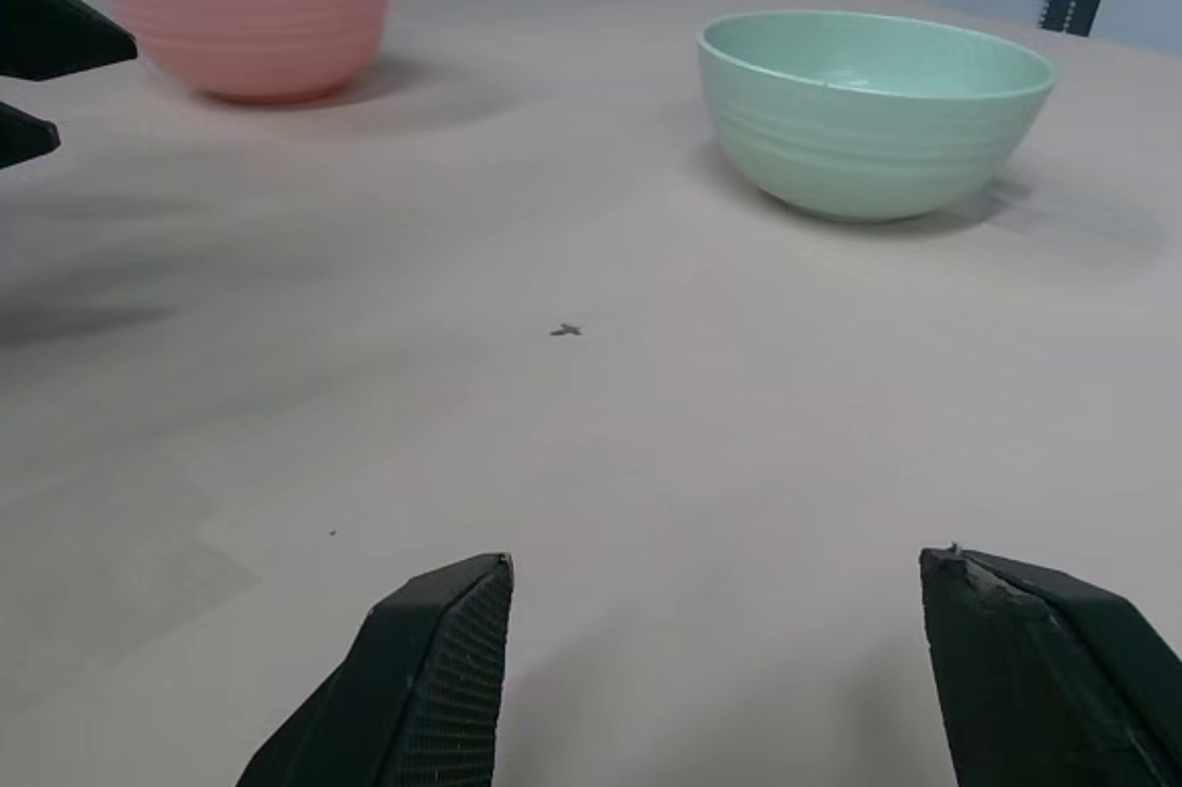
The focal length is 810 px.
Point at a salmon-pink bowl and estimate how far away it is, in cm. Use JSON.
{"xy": [234, 50], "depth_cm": 34.9}
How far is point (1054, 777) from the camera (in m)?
0.07
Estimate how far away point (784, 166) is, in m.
0.28
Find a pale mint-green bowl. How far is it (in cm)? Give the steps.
Position in the image: (861, 117)
Edge pixels: (712, 116), (1035, 116)
Span in the image = 1035 - 712 = 323 px
True span ≈ 10.8 cm
Depth = focal length · true span / span in the image = 810 · 10.8 / 323 = 27.1 cm
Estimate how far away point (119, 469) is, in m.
0.18
